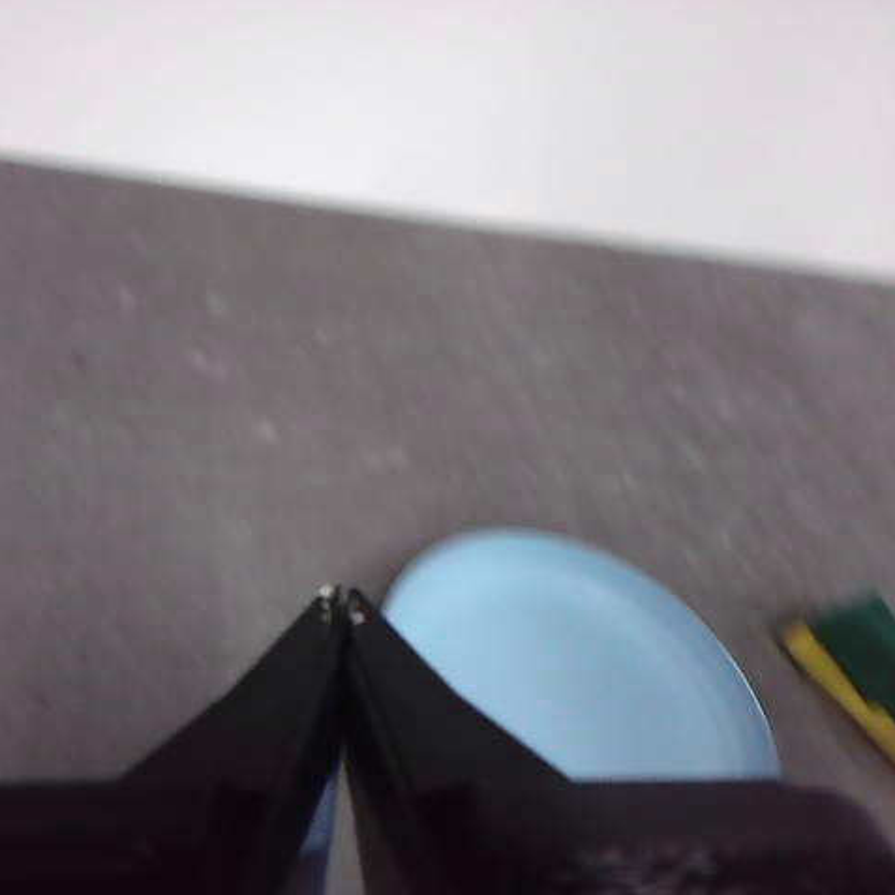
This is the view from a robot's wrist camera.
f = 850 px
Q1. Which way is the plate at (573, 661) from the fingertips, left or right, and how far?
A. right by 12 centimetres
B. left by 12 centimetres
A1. A

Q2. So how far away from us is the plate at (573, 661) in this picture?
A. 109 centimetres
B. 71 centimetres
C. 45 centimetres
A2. C

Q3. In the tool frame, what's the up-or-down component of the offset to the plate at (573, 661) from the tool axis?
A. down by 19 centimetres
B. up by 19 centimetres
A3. A

